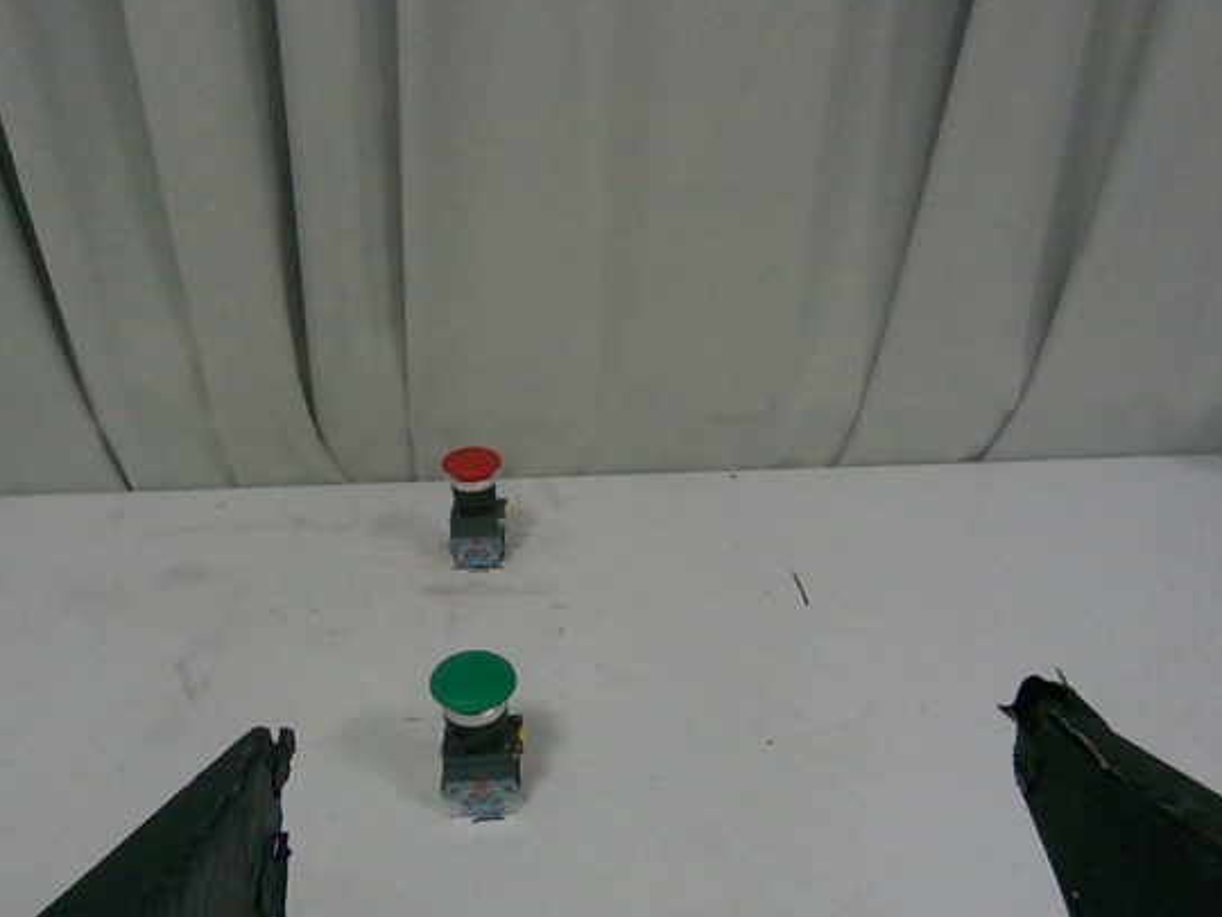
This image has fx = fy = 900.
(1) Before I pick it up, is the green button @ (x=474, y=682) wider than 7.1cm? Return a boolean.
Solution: False
